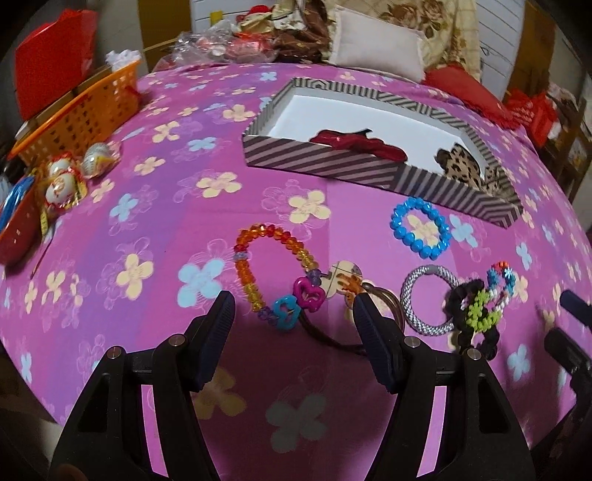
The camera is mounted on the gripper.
Input: Suppose this photo were printed on window glass so it reads correctly from indoors. Seen from indoors, is the blue charm @ [285, 312] to the left or right of the blurred black scrunchie?
Output: Left.
Input: A guess about which side of the blurred black scrunchie the blue charm @ [285, 312] is on turned out incorrect. Which side was guessed, right or left?
Output: Right.
Input: Sorting by position in the frame with the highest in the image listed first, which of the dark red bow @ [355, 143] or the magenta charm @ [308, 294] comes first?
Output: The dark red bow.
Input: If someone looks at a mirrored copy of this photo, which side, right or left, should they search for the leopard bow @ [463, 167]?
Output: Left.
Input: If a gradient fades the image to black at its bottom edge, which of the leopard bow @ [463, 167] or the blue charm @ [285, 312] would be dimmed more?
Output: The blue charm.
